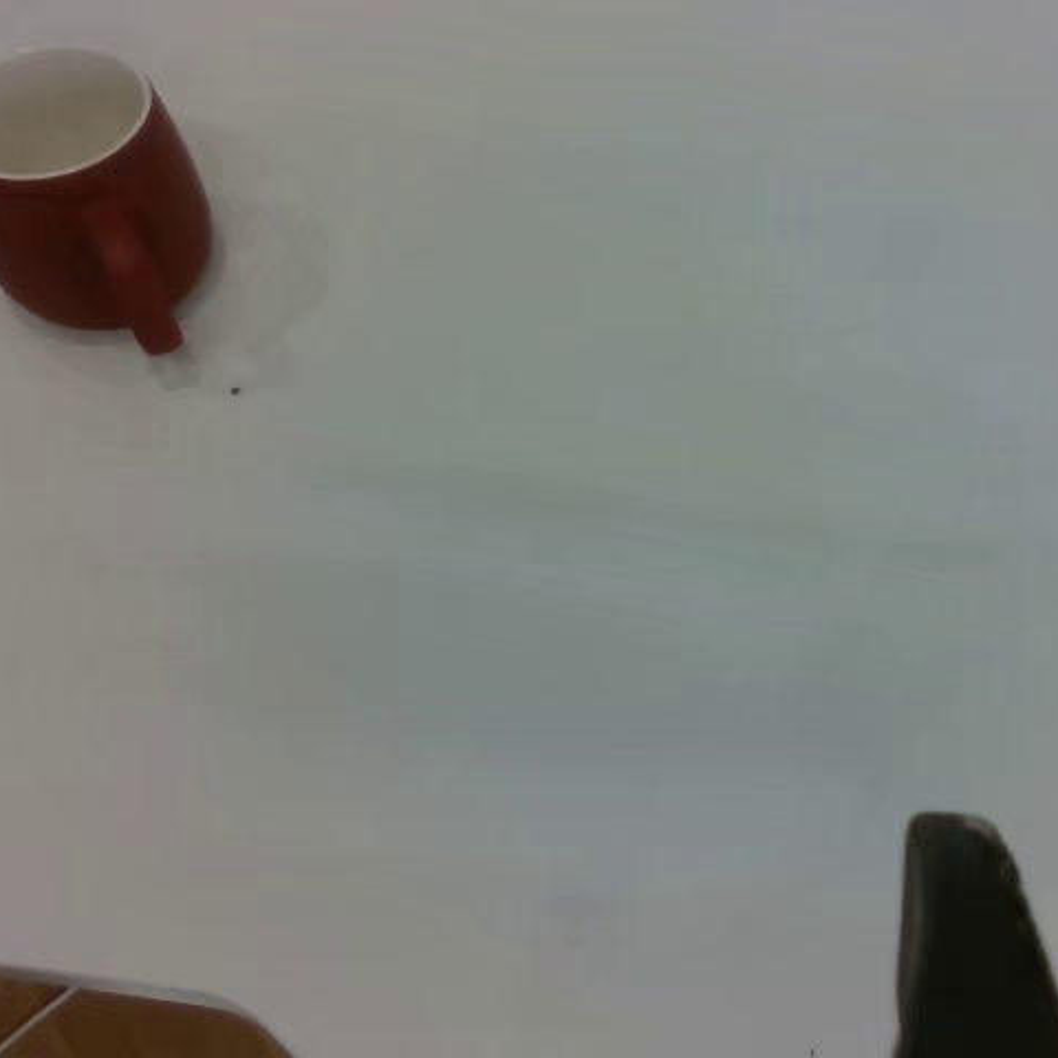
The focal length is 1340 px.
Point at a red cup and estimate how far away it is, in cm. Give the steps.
Location: (91, 197)
Edges: (93, 51), (93, 327)
Span in the image = 327 - 51 = 276 px
Physical span: about 10.8 cm
Distance from the camera = focal length * physical span / span in the image = 1340 * 10.8 / 276 = 52.4 cm
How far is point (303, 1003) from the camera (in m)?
0.436
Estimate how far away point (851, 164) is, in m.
0.630
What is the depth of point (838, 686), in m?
0.496
